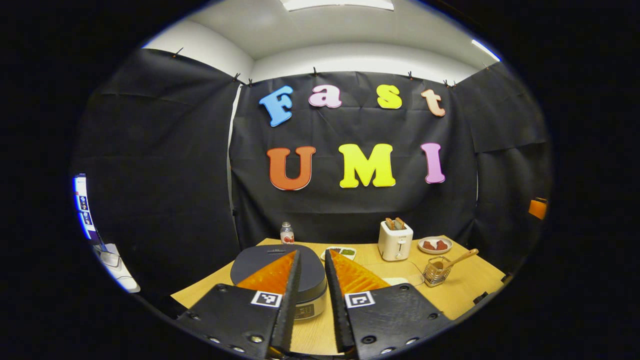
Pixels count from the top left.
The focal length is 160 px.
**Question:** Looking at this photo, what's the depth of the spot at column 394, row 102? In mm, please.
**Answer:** 879 mm

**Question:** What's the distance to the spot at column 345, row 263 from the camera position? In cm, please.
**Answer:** 11.4 cm

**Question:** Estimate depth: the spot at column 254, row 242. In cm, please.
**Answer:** 98.6 cm

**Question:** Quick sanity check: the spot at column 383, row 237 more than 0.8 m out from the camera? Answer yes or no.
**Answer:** no

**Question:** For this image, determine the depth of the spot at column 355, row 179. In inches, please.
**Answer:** 35.8 in

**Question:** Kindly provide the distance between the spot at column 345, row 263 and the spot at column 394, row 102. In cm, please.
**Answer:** 114.7 cm

